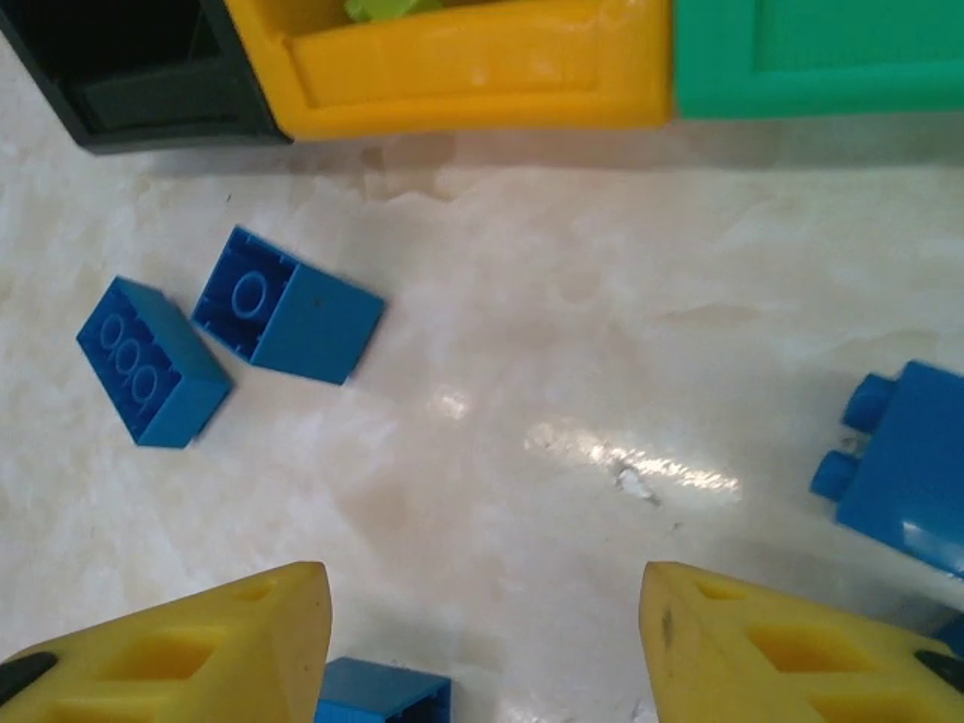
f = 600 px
Input: Quick check: is the blue lego at <166, 384> left or right of the hand in the frame?
Output: left
Input: For lining up with the orange-yellow bin at <570, 64>, which lateral direction is correct for the gripper?
Output: right
Input: If the robot picked up the orange-yellow bin at <570, 64> and carried it to the blue lego at <166, 384>, would that object end up farther from the camera or closer to it than where it started?
Output: farther
Input: in the photo, does the blue lego at <166, 384> have to go down or up to get to the orange-yellow bin at <570, 64>?
Output: up
